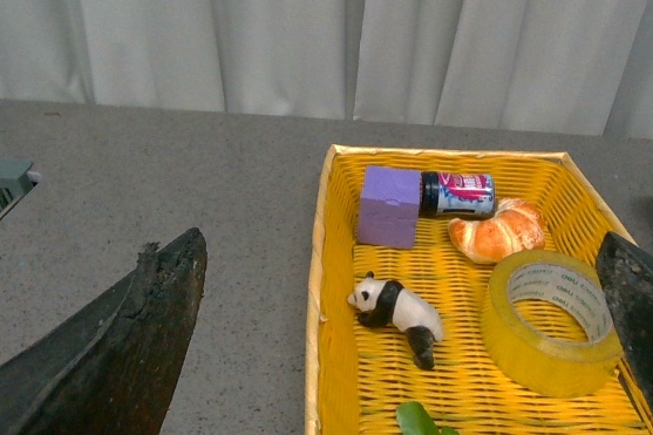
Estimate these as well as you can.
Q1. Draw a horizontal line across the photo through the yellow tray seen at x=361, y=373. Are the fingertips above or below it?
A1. The fingertips appear above the yellow tray seen at x=361, y=373 in the photo.

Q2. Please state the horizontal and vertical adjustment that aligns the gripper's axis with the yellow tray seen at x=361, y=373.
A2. It's 0.4 centimeters left and 26.0 centimeters down.

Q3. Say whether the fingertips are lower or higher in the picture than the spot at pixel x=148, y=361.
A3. In the picture, the fingertips appear higher than the spot at pixel x=148, y=361.

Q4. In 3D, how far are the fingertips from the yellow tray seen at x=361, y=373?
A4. It's 30.2 centimeters.

